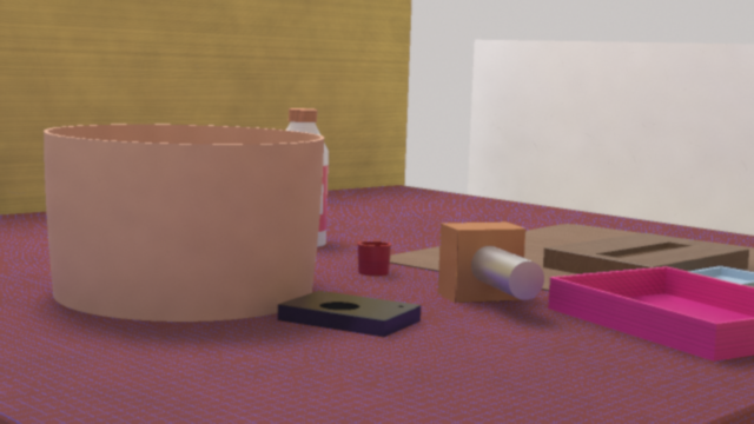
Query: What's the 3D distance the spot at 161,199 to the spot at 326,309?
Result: 15 centimetres
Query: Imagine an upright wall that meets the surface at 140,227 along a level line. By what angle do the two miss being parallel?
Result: 3 deg
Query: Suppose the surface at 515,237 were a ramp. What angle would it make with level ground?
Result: 90 deg
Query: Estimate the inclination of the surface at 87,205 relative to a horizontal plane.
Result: 88 deg
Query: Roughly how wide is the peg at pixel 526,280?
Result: 3 centimetres
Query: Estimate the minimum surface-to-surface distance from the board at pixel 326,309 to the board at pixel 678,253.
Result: 26 centimetres
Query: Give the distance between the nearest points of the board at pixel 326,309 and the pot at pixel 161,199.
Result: 1 centimetre
